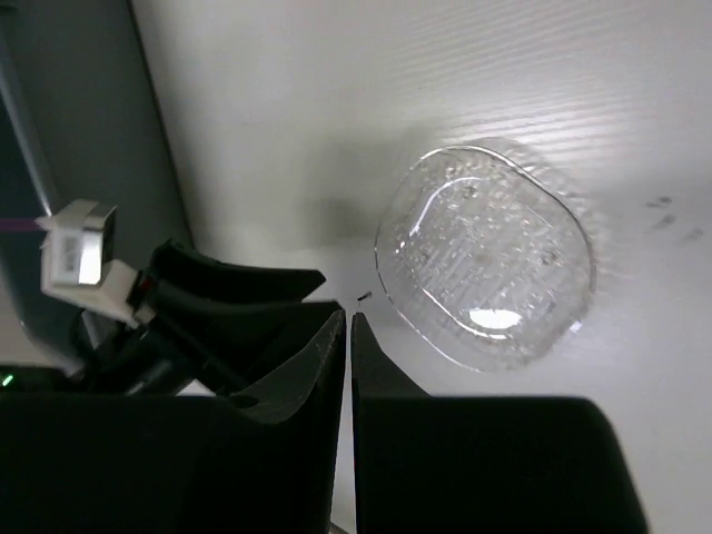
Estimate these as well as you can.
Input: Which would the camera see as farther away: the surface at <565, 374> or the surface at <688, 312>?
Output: surface at <565, 374>
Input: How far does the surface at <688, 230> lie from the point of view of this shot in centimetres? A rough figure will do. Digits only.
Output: 22
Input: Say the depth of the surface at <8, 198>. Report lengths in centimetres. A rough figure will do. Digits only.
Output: 65
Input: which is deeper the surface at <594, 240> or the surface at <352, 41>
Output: surface at <352, 41>
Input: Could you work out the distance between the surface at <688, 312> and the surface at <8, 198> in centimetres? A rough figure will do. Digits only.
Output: 83
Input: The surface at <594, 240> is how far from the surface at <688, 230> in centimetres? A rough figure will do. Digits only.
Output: 4
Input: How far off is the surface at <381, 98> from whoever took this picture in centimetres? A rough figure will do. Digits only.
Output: 30
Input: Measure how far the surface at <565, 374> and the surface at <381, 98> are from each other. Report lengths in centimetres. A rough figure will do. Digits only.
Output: 22
